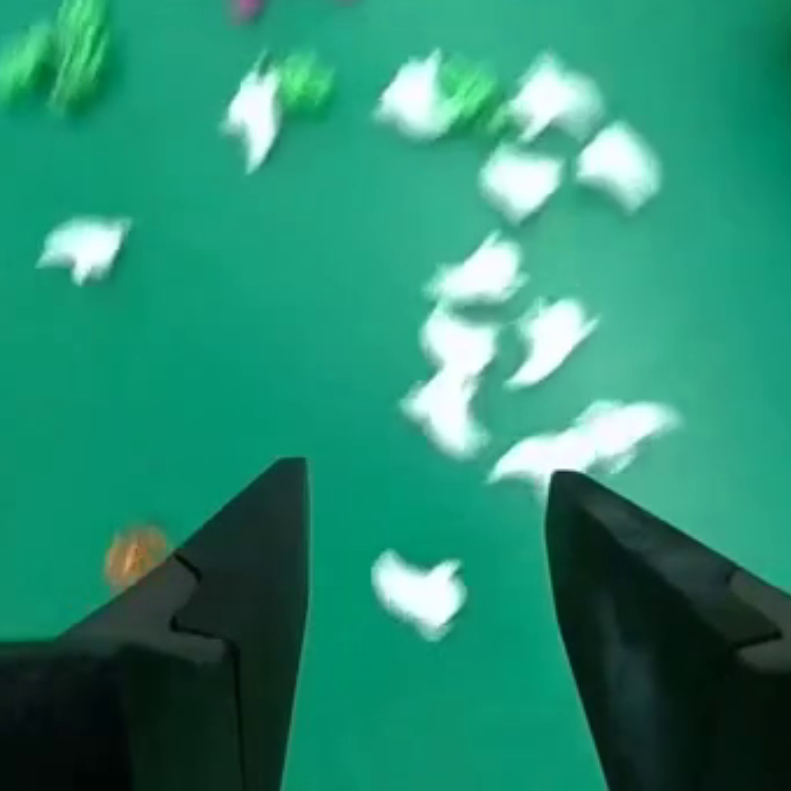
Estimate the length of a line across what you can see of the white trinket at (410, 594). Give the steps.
Actual size ≈ 3.5 cm
Endpoints: (371, 589), (466, 603)
Apparent size = √((466 - 371)² + (603 - 589)²) = 96 px
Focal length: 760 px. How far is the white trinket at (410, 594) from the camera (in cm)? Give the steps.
Depth = focal length × actual size / apparent size = 760 × 3.5 / 96 = 27.7 cm
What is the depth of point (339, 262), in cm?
30.9
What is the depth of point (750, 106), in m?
0.296
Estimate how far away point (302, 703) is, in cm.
28.3
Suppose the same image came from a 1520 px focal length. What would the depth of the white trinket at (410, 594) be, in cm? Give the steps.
Depth = focal length × actual size / apparent size = 1520 × 3.5 / 96 = 55.4 cm
